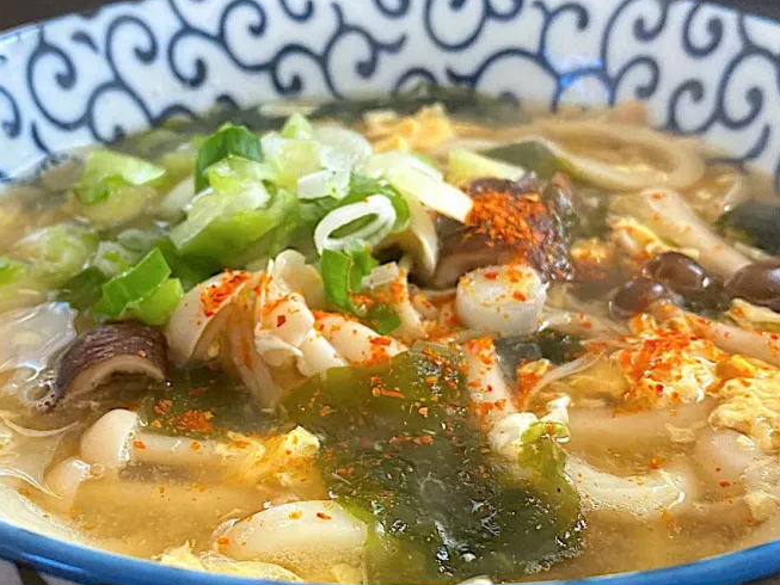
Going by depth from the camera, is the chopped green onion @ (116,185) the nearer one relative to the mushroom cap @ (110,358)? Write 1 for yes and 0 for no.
0
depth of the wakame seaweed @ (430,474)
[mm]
262 mm
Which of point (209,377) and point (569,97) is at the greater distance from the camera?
point (569,97)
